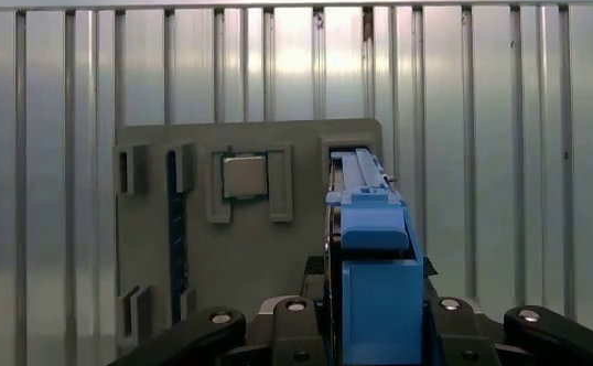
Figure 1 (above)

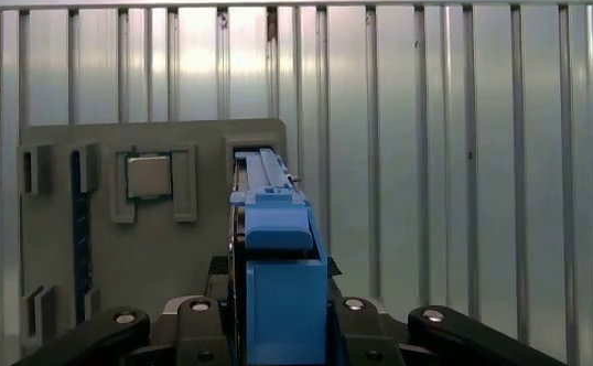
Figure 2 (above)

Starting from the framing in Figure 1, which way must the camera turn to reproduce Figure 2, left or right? right
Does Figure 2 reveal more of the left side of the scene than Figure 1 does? no
